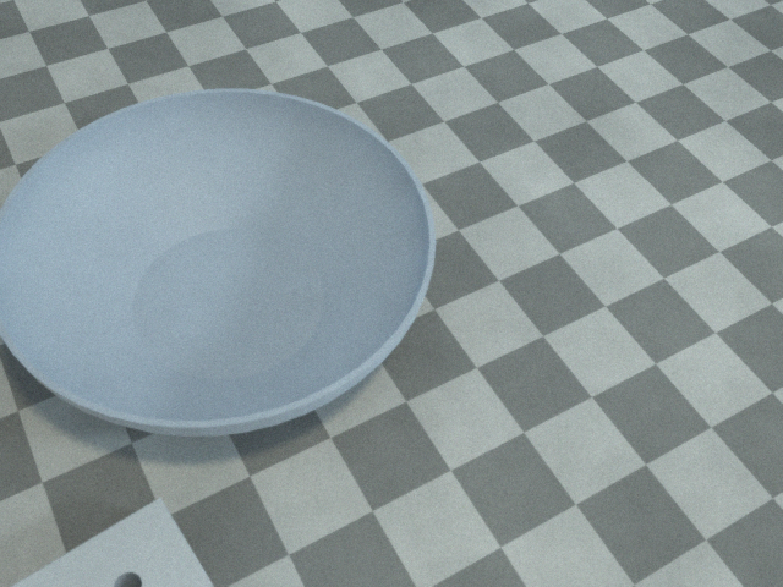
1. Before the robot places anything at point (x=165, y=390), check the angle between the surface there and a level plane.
~32 degrees
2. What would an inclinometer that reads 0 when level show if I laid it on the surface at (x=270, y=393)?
~33 degrees
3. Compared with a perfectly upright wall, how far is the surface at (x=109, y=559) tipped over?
~90 degrees
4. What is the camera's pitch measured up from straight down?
~37 degrees
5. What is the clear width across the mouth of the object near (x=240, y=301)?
~13 cm
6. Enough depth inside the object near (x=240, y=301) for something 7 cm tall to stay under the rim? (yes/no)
No
